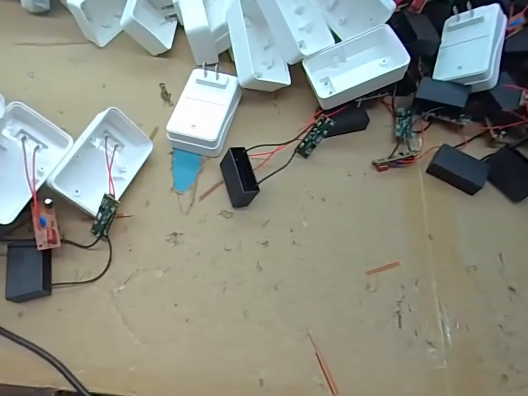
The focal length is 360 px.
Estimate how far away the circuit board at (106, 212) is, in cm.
31.2
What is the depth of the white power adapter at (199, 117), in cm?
36.9
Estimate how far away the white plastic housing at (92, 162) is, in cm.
33.3
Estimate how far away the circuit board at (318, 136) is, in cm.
35.2
